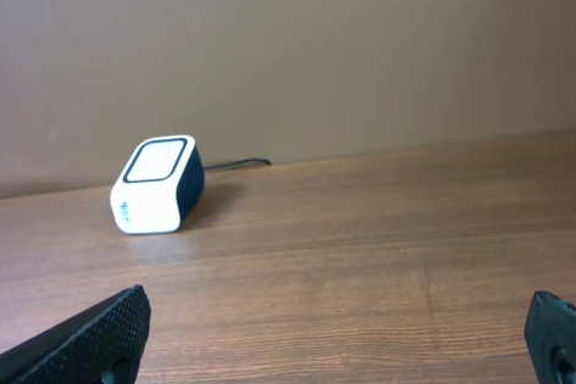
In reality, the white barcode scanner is 11.0 centimeters wide.
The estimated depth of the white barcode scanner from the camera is 48.1 centimeters.
